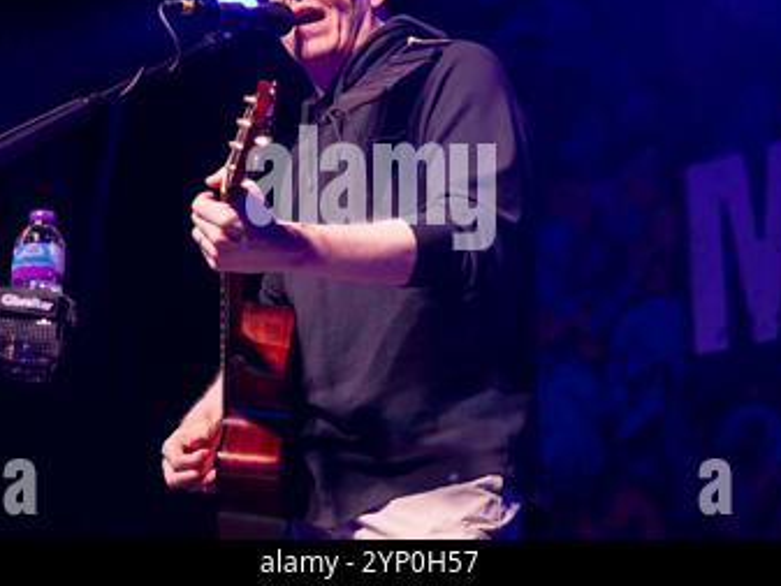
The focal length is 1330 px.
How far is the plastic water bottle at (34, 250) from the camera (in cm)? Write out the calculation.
Endpoints: (38, 208), (38, 289)
Actual span ≈ 19.3 cm
Span in the image = 289 - 208 = 81 px
Distance from the camera = focal length × actual span / span in the image = 1330 × 19.3 / 81 = 316.9 cm
